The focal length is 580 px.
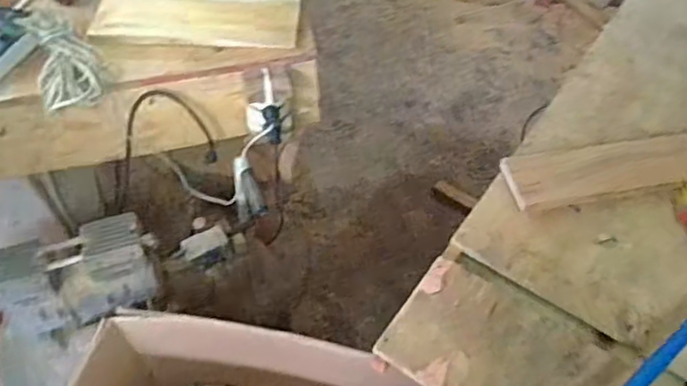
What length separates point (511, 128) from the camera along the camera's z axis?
7.404 feet

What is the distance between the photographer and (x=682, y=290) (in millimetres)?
832

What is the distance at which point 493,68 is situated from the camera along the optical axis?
90.89 inches

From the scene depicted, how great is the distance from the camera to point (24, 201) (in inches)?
54.49

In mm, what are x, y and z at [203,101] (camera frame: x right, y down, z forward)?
(-293, -194, 1241)

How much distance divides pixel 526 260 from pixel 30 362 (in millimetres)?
1048

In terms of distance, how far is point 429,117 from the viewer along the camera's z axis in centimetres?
238.8

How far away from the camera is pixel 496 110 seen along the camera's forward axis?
2.279 metres

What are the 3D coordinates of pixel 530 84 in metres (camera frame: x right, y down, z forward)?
(0.751, -0.435, 2.267)

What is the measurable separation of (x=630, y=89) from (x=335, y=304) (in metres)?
1.053

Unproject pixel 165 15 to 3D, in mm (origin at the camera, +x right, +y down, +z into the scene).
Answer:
(-369, -372, 1230)

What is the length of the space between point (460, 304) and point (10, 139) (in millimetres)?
964

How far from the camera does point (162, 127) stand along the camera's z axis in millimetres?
1242

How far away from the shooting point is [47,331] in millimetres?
1267

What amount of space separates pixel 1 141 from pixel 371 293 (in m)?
1.019

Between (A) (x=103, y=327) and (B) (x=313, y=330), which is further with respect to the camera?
(B) (x=313, y=330)

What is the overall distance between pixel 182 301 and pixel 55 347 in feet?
0.871

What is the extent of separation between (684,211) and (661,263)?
87mm

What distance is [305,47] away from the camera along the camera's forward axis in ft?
3.931

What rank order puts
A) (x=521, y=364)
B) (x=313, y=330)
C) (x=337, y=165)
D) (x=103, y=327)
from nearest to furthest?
(x=521, y=364)
(x=103, y=327)
(x=313, y=330)
(x=337, y=165)

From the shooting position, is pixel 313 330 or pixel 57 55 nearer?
pixel 57 55

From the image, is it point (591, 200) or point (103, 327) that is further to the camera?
point (103, 327)

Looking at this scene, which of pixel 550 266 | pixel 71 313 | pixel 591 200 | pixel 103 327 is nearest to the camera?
pixel 550 266
